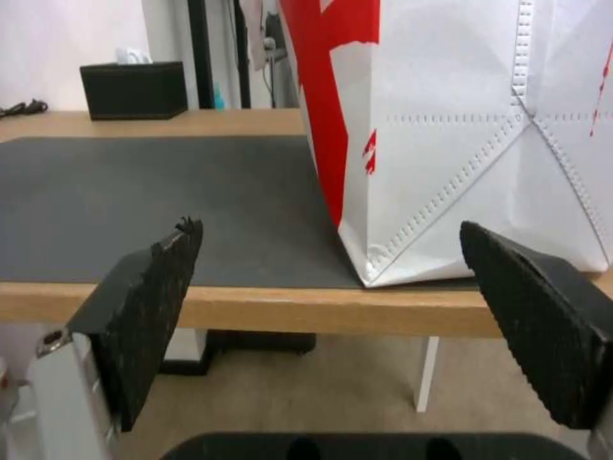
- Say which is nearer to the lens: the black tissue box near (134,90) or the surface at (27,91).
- It looks like the black tissue box near (134,90) is nearer.
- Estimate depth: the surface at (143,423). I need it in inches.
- 42 inches or so.
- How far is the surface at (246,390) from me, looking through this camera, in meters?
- That's 1.14 meters.
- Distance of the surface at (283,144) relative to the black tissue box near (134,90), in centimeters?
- It's about 43 centimeters.
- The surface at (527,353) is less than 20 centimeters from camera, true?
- yes
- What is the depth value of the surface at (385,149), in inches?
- About 9 inches.
